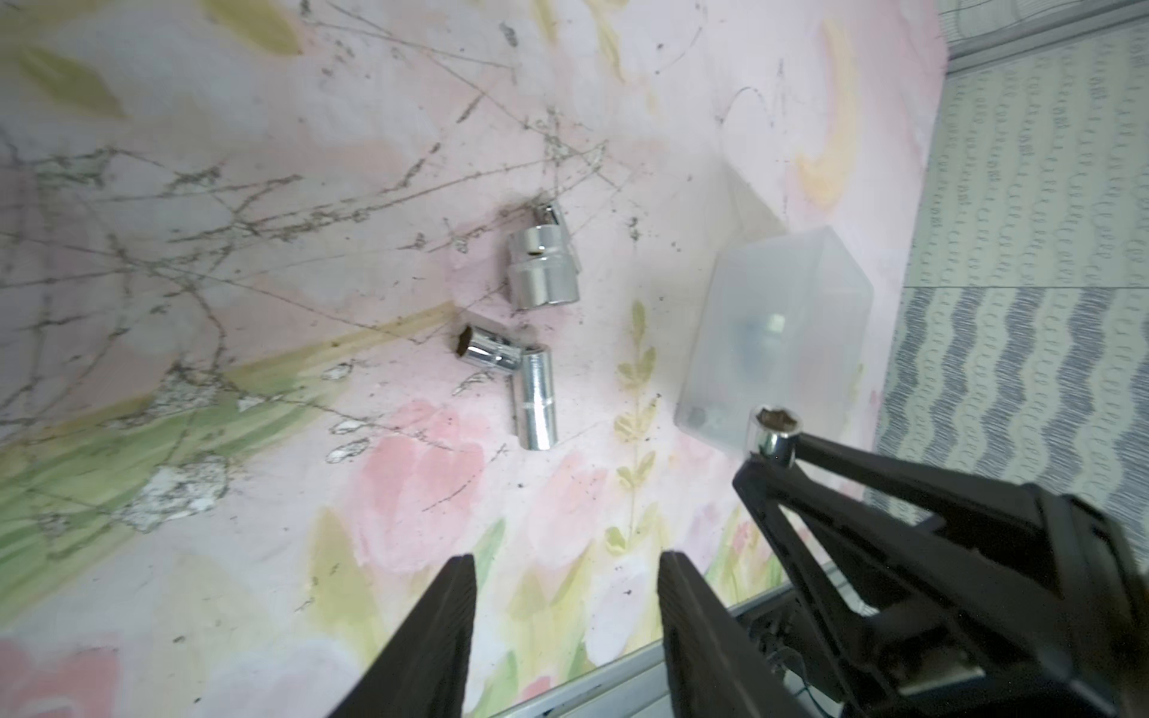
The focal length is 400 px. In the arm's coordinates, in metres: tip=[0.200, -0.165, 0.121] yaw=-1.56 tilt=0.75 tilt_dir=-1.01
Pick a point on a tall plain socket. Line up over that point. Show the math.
Tall plain socket: pixel (532, 382)
Going straight down, the gripper lands at: (417, 452)
Error right in the picture ≈ 0.049 m
Error up in the picture ≈ 0.026 m
Picture right, in the arm's axes = (cos(yaw), sin(yaw)) = (cos(-1.56), sin(-1.56)) = (0.011, -1.000)
Picture up, in the arm's axes = (-sin(yaw), cos(yaw)) = (1.000, 0.011)
Move = error right × picture right + error up × picture up = 0.049 × (0.011, -1.000) + 0.026 × (1.000, 0.011) = (0.027, -0.049) m
Goal = tip + move = (0.200, -0.165) + (0.027, -0.049) = (0.227, -0.214) m
Distance to move = √(0.027² + (-0.049)²) = 0.056 m
Lined up to begin with (within 0.02 m)? 0.056 ≥ 0.02, so no
